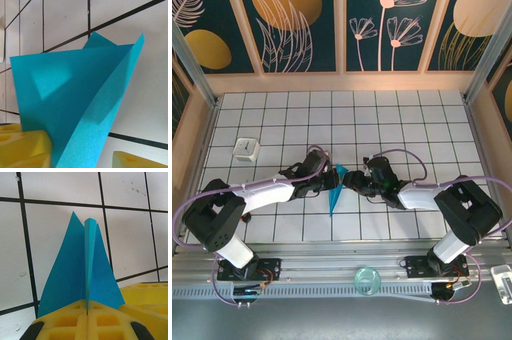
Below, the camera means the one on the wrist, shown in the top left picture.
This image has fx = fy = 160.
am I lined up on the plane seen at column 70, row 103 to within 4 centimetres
yes
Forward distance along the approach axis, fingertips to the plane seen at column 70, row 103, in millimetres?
28 millimetres
